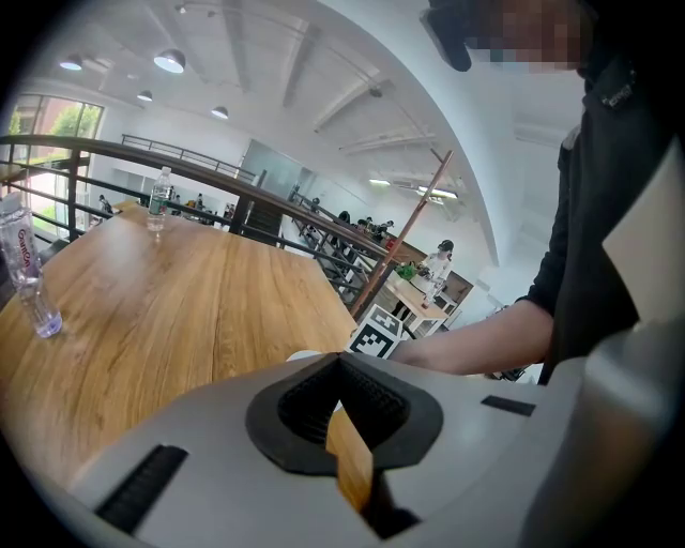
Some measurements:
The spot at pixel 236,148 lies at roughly 3.631 m from the camera.
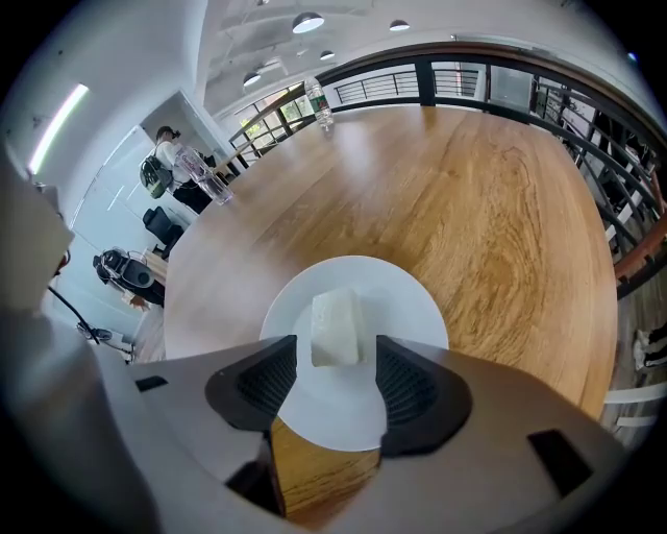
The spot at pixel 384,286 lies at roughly 0.121 m from the camera.
